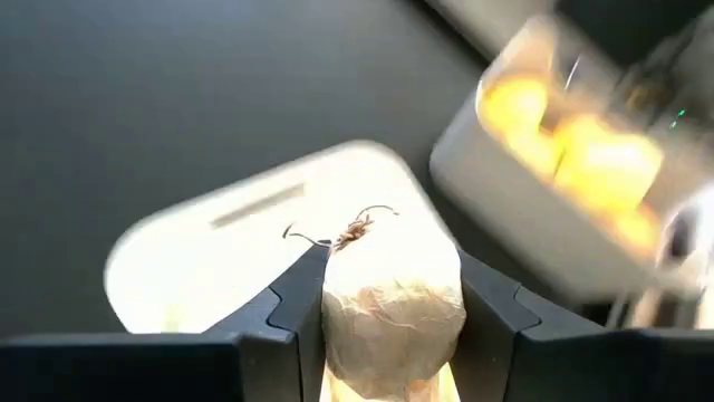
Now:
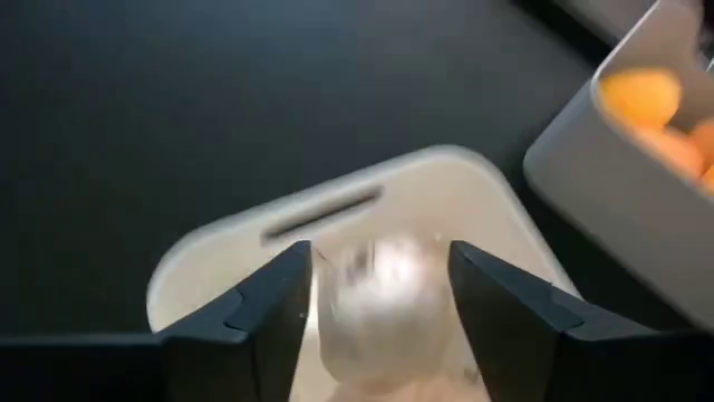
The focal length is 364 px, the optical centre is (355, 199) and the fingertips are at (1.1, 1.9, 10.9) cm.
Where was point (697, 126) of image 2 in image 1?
[558, 128]
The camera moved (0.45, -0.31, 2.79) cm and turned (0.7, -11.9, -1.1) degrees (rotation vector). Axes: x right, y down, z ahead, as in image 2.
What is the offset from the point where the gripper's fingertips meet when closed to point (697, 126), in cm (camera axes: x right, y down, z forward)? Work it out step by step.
In image 1: (558, 128)
Lens distortion: small, but the parallax is too slight for a reliable depth
Estimated depth ≈ 24.3 cm
Right of the camera ≈ 23.2 cm
Down from the camera ≈ -4.9 cm
Offset = (right, down, depth) - fingertips = (23.2, -4.9, 24.3) - (1.1, 1.9, 10.9) = (22.1, -6.8, 13.4) cm
Between the fingers? no
